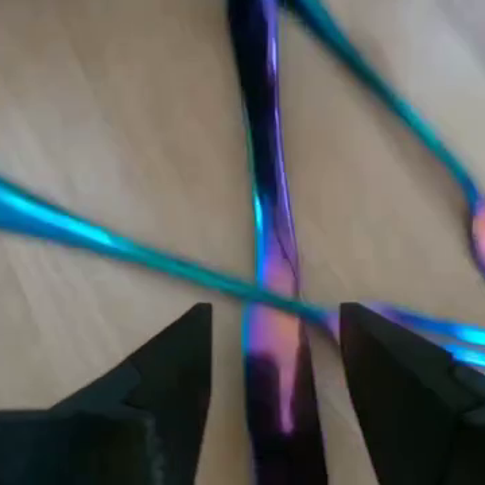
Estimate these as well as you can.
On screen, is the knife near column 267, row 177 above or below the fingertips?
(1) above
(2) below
1
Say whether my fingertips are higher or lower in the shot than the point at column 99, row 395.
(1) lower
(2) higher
2
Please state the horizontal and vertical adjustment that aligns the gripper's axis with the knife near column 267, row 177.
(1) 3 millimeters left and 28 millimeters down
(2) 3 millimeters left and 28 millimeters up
2
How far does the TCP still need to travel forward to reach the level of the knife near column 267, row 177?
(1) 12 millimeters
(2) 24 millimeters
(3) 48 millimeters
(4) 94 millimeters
3
